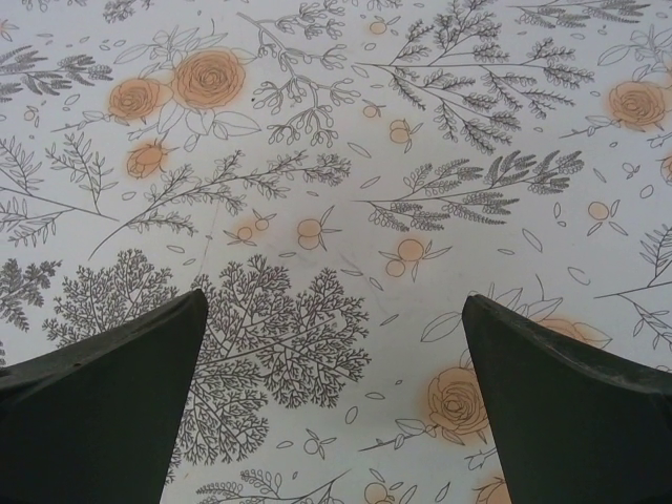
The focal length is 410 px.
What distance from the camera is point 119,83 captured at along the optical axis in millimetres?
223

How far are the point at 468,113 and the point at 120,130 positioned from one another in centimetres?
18.0

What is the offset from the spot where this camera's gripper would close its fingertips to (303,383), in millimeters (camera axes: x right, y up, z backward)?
(-13, -37, -23)

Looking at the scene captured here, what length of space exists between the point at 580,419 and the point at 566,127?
6.76 inches

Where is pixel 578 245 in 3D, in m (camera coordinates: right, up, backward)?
(0.109, 0.002, -0.186)

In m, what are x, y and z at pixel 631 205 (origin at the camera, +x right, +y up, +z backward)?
(0.137, 0.021, -0.190)

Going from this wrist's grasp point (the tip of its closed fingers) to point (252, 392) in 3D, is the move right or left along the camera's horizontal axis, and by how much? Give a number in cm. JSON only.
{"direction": "left", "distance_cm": 3.4}

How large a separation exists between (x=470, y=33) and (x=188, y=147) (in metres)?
0.163

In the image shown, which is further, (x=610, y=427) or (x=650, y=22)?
(x=650, y=22)

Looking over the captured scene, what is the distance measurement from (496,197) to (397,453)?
12.1 cm

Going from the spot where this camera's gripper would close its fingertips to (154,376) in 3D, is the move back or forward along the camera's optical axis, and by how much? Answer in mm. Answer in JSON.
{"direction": "back", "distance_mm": 40}

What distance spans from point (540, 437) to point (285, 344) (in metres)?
0.110

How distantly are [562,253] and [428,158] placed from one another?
2.96 inches

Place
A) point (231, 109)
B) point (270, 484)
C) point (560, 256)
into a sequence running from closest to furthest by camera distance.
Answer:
point (270, 484), point (560, 256), point (231, 109)

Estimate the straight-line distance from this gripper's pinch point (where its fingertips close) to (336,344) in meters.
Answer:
0.035

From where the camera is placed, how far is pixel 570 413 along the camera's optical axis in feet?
0.261

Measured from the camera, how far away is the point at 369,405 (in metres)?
0.169

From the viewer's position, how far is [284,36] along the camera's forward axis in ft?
0.748

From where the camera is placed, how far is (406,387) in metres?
0.170

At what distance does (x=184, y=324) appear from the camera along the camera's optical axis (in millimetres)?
130

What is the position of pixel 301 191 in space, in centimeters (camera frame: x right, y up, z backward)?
(-1.7, 2.8, -19.9)

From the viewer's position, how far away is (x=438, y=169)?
200 millimetres

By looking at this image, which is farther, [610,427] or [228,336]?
[228,336]

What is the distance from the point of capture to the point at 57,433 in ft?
0.239

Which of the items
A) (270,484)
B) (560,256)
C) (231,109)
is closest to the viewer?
(270,484)

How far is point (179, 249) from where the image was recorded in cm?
19.3
